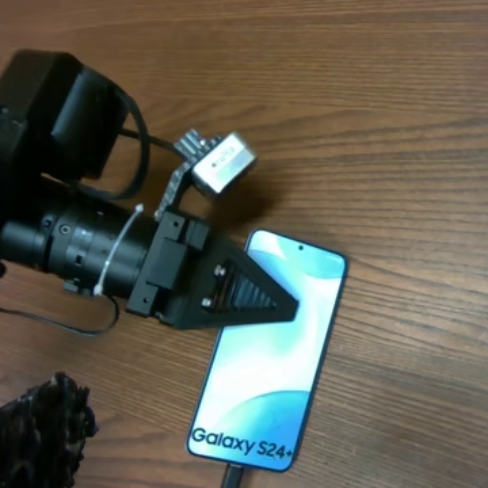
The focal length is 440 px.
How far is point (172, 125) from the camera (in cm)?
41.2
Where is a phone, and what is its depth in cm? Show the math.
Location: (269, 354)
Edge pixels: (216, 338), (319, 369)
Apparent size = √((319 - 216)² + (369 - 338)²) = 108 px
Actual size ≈ 7.6 cm
Distance from the camera = focal length · actual size / apparent size = 440 · 7.6 / 108 = 31.0 cm
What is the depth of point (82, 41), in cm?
48.1
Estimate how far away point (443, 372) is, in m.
0.291
